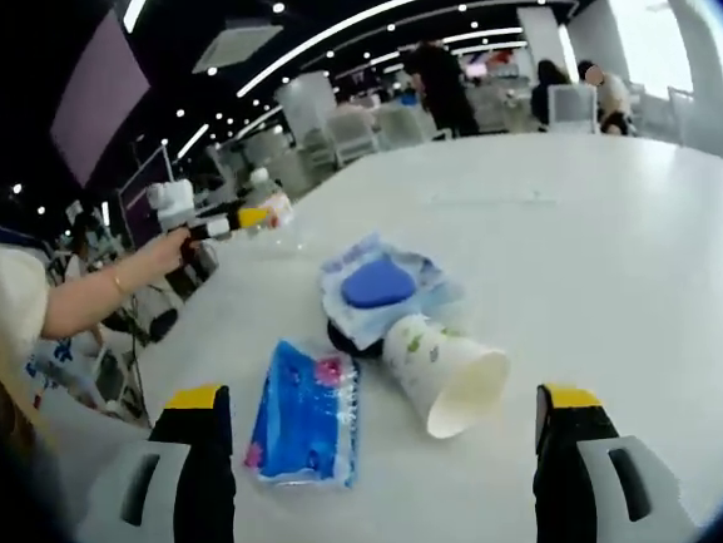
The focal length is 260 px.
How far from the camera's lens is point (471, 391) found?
146 mm

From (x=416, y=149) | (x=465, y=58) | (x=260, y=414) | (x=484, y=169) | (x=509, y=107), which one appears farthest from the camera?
(x=465, y=58)

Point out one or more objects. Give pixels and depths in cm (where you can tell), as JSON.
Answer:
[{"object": "white table", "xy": [627, 266]}, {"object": "tipped paper cup", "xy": [446, 368], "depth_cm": 13.9}, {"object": "bench", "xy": [627, 240]}]

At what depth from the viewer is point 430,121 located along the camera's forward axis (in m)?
2.32

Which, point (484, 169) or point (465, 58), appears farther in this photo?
point (465, 58)

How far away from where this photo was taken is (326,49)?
12.702 ft

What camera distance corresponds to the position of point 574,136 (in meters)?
0.57

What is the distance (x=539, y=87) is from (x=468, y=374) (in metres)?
2.40

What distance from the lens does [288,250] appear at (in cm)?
53.9

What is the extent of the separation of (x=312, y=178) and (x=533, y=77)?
452.5 cm

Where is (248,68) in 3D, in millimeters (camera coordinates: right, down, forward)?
(-2073, -3564, 3362)

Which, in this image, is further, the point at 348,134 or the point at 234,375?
the point at 348,134

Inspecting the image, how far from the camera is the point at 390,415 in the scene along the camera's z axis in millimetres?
190

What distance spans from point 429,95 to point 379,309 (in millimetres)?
2682

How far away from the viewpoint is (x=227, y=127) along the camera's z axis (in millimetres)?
4385

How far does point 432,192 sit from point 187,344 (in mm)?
560

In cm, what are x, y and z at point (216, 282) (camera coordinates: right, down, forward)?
(-34.8, 2.6, 56.8)

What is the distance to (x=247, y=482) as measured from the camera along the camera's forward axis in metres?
0.17
